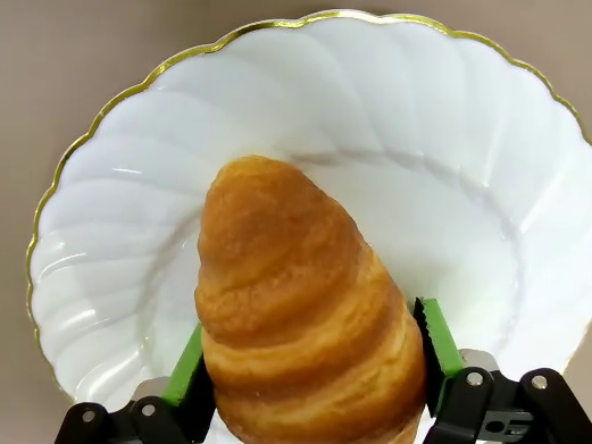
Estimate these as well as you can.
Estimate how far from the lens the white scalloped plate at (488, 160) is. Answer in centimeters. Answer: 11.1 cm
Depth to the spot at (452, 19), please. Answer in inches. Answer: 4.0 in
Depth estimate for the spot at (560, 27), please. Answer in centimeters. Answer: 10.4 cm
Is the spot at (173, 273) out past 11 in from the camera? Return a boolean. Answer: False
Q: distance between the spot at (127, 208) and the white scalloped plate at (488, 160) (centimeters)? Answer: 10.4 cm
